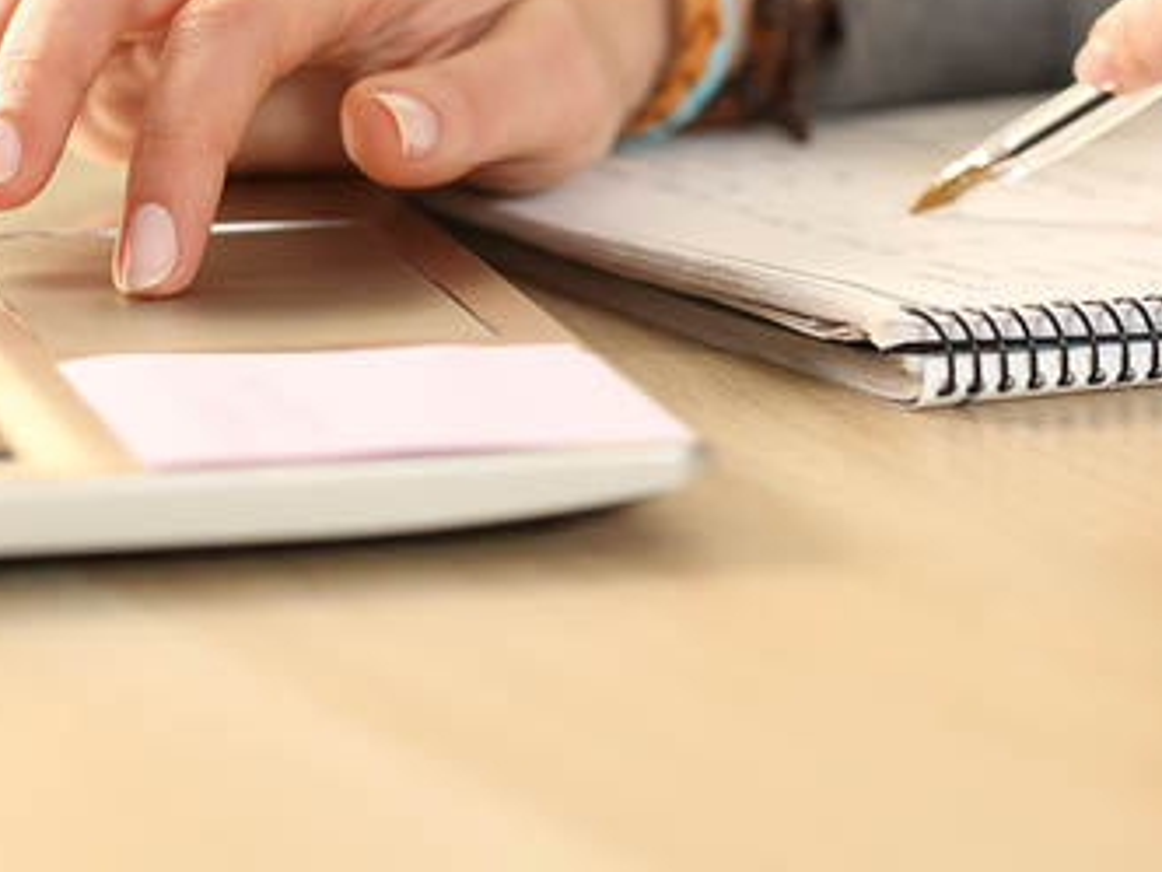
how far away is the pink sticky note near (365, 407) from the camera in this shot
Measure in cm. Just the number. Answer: 58.7
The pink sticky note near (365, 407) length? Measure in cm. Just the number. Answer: 7.5
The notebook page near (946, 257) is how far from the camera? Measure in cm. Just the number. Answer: 66.1
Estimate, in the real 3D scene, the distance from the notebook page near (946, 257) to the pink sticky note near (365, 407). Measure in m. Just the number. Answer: 0.111
